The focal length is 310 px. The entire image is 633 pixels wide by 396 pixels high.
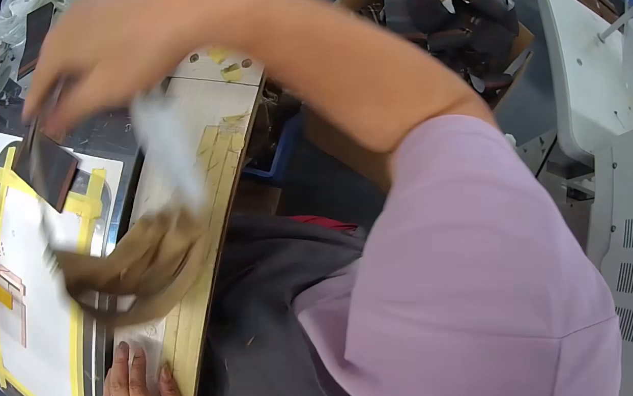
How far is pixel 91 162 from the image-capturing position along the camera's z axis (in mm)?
289

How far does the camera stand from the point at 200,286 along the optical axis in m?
0.297

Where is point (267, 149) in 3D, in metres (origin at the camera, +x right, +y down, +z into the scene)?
(-0.152, -0.154, 0.973)

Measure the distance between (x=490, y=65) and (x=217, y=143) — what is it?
585 millimetres

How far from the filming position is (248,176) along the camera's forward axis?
1.026 metres

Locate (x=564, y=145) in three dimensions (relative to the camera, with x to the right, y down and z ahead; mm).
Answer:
(474, -102, 451)

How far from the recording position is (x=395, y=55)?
0.180 meters

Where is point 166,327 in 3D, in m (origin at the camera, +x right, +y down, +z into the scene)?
(-0.162, 0.141, 0.291)

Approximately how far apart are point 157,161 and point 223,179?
0.274 ft

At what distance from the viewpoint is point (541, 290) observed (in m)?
0.100

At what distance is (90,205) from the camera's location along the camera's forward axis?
28.2 cm

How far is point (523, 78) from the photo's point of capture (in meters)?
1.133

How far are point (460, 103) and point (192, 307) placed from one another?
31.3 cm

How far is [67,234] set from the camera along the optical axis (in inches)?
11.00

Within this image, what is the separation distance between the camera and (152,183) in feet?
1.008
